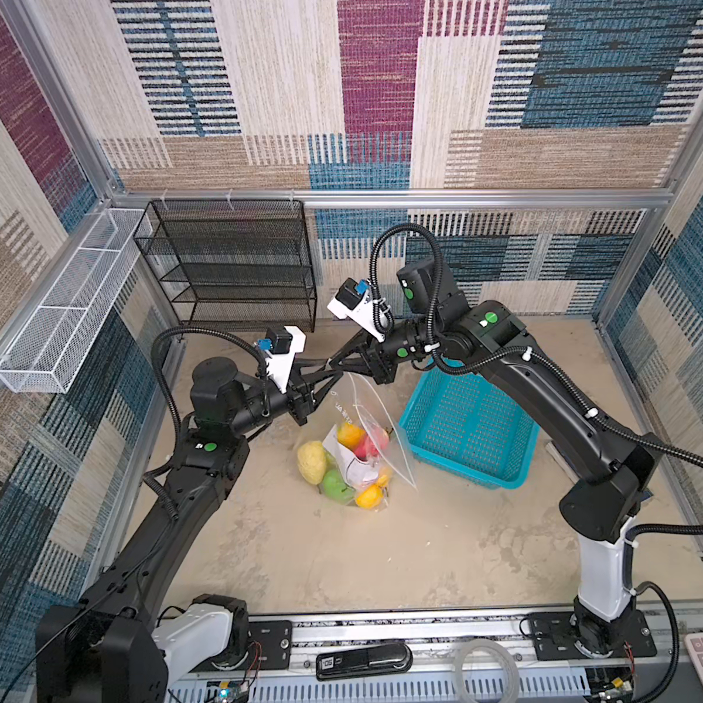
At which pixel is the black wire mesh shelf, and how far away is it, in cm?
(212, 259), 110.6 cm
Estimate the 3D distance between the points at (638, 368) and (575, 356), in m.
0.149
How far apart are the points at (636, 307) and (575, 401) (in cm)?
77.8
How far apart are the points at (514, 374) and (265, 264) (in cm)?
79.3
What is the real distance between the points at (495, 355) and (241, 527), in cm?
63.9
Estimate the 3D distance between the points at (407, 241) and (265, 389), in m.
0.605
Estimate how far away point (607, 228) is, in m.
1.057
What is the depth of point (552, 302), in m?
1.233
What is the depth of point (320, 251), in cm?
109.5
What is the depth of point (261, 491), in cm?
94.1
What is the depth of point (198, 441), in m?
0.589
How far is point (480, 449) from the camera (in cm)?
98.8
